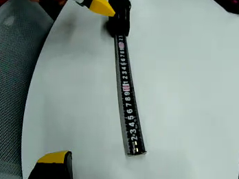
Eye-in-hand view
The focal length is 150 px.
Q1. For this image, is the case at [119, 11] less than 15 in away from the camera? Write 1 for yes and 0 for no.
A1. 1

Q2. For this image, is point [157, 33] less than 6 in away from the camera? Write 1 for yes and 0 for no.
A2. 0

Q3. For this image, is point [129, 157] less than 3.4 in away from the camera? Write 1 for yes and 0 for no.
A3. 0

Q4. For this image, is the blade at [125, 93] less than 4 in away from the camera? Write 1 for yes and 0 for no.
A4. 0

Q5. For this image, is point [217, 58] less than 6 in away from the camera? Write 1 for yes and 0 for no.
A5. 0

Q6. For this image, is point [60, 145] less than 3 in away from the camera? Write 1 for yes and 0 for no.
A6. 0

